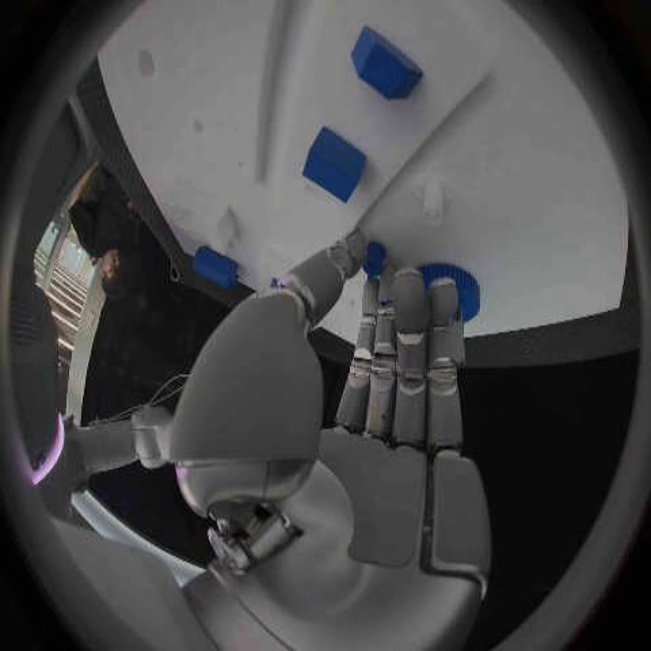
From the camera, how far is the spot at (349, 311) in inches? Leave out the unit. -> 9.2
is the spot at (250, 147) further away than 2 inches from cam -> Yes.
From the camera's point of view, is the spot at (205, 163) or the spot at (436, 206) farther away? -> spot at (205, 163)
